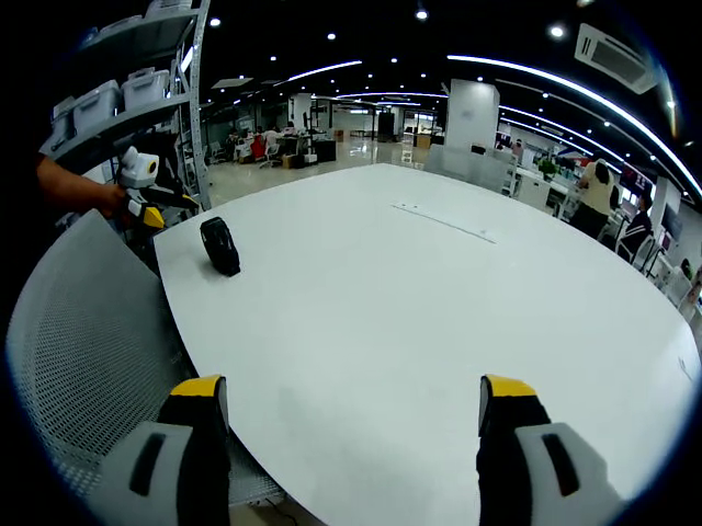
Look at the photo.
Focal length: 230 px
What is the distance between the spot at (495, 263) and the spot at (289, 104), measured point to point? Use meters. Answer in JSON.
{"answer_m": 7.007}
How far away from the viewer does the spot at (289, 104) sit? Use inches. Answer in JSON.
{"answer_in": 202.2}
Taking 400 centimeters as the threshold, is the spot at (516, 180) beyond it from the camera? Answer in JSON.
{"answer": false}
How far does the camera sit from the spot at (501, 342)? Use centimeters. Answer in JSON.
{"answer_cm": 25.2}
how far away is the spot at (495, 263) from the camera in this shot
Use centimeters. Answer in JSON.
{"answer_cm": 40.4}
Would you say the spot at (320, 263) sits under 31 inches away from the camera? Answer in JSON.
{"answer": true}
